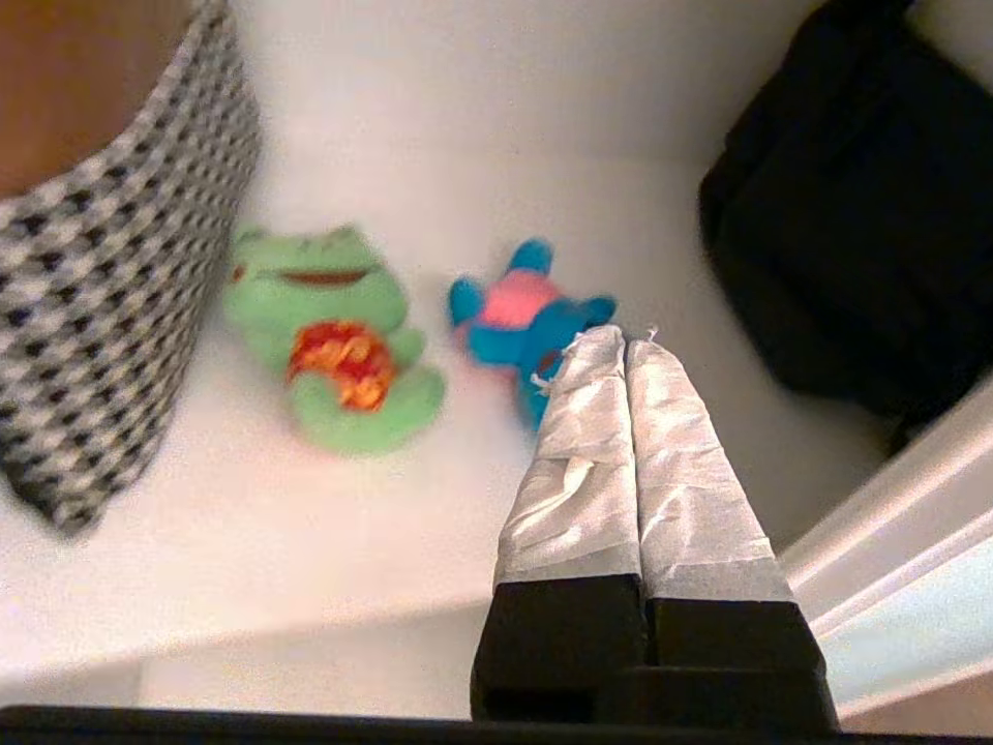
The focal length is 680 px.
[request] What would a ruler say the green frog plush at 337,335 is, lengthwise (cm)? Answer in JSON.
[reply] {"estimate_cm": 18.8}
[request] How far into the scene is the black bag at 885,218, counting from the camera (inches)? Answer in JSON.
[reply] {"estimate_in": 23.2}
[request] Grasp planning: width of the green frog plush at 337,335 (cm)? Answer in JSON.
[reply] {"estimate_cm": 11.1}
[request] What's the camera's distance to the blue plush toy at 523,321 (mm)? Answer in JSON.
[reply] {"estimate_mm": 520}
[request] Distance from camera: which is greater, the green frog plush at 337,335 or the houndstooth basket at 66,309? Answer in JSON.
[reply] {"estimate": "green frog plush"}
